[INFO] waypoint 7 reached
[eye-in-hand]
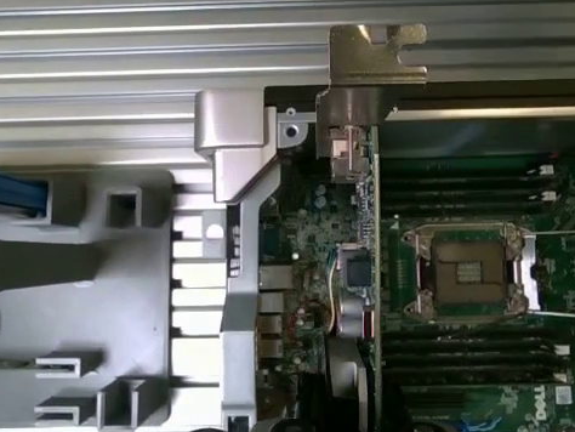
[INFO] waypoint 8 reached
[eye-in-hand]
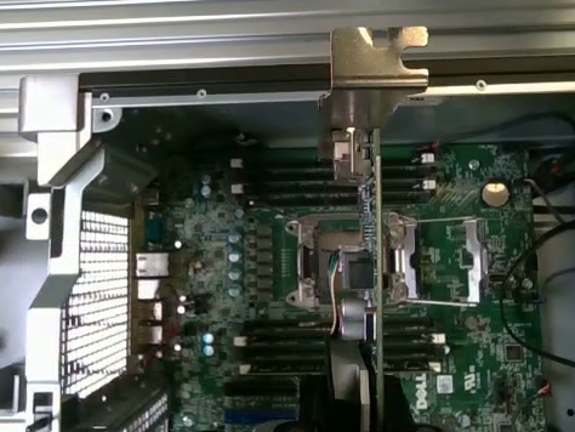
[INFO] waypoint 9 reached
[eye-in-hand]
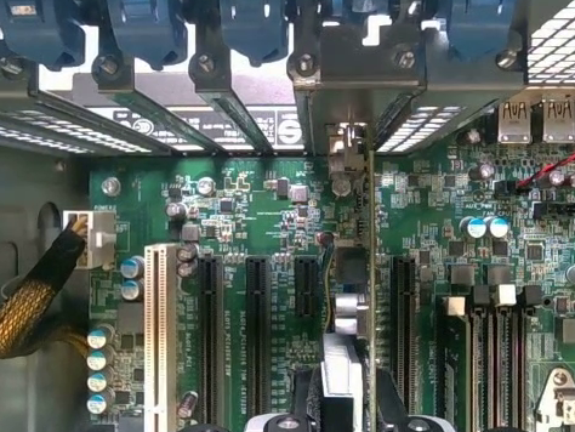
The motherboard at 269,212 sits 0.21 metres from the camera.
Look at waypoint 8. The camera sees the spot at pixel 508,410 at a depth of 0.36 metres.
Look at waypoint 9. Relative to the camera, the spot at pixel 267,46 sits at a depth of 0.09 metres.
